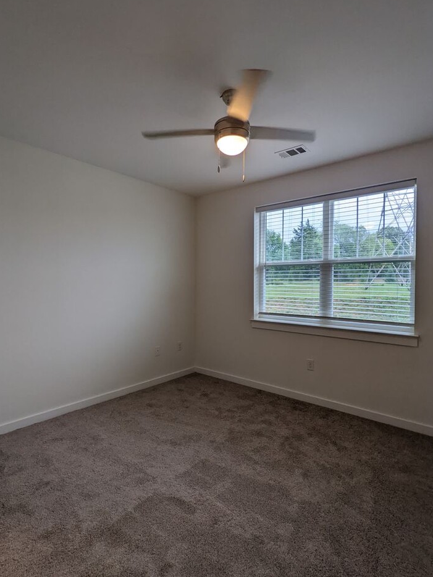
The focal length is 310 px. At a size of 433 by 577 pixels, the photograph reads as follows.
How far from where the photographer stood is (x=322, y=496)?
1.90m

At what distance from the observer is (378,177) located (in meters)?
2.93

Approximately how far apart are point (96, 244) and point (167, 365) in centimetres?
182

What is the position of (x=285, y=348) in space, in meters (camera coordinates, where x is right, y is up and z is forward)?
(0.79, -0.69, 3.56)

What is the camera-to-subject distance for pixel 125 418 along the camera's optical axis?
2952 mm

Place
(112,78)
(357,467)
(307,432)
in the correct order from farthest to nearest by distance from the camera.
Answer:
(307,432) > (357,467) > (112,78)

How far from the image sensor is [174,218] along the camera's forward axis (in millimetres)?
4145

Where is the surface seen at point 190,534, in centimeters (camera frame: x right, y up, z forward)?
(-13, -127, 160)

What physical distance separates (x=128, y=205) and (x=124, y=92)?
169cm

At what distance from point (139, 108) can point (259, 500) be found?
2.68 metres

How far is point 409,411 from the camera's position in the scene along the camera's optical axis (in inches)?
109

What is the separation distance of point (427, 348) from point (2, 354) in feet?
12.0

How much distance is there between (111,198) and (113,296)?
109 cm

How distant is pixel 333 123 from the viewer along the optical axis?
239cm

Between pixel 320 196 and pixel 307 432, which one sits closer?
pixel 307 432

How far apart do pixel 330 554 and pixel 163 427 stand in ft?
5.38

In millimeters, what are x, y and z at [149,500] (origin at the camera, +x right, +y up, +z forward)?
(-400, -1265, 1853)

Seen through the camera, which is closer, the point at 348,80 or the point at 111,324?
the point at 348,80

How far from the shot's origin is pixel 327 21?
147 cm

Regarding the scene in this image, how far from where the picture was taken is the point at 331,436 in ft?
8.63

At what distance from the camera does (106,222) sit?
3389 millimetres

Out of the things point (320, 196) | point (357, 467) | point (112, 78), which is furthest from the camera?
point (320, 196)

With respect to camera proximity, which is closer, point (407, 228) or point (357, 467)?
point (357, 467)
